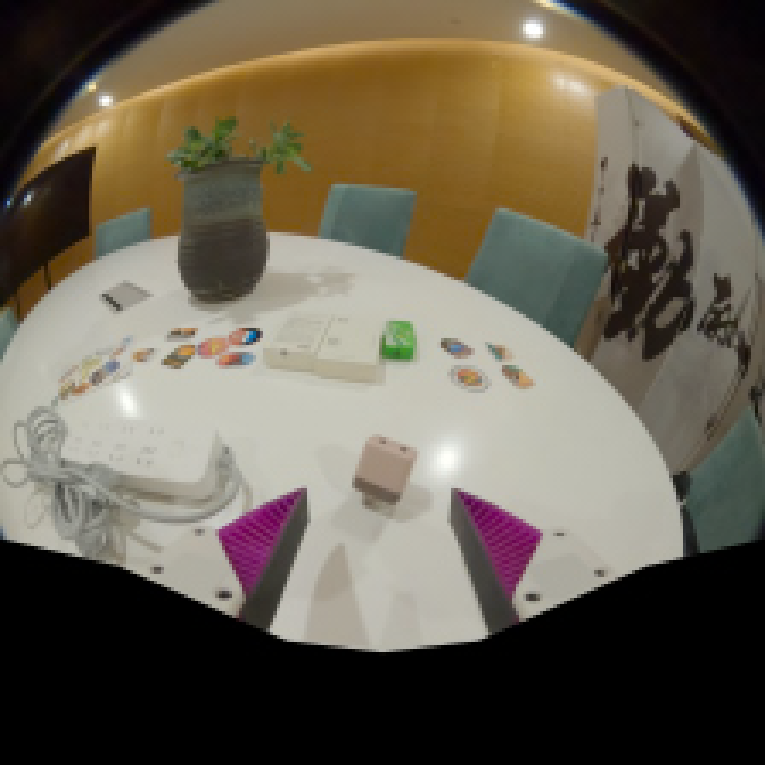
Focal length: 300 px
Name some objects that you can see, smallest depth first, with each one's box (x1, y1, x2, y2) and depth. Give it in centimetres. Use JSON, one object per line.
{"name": "pink charger cube", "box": [352, 437, 417, 505], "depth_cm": 19.4}
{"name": "white box", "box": [263, 314, 331, 372], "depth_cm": 36.9}
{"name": "white box", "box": [314, 318, 382, 382], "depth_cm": 37.8}
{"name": "colorful sticker", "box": [198, 338, 229, 359], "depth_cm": 39.9}
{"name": "colorful sticker", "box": [451, 365, 488, 393], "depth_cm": 40.8}
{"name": "green box", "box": [382, 321, 417, 359], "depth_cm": 41.5}
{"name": "colorful sticker", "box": [502, 365, 533, 389], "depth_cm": 42.9}
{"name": "colorful sticker", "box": [229, 328, 263, 345], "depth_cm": 43.0}
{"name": "dark ceramic vase", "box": [178, 157, 270, 301], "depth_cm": 43.8}
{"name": "colorful sticker", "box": [441, 338, 471, 359], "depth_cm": 46.9}
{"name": "teal chair", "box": [464, 208, 608, 348], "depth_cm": 83.5}
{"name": "teal chair", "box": [318, 184, 417, 256], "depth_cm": 126.2}

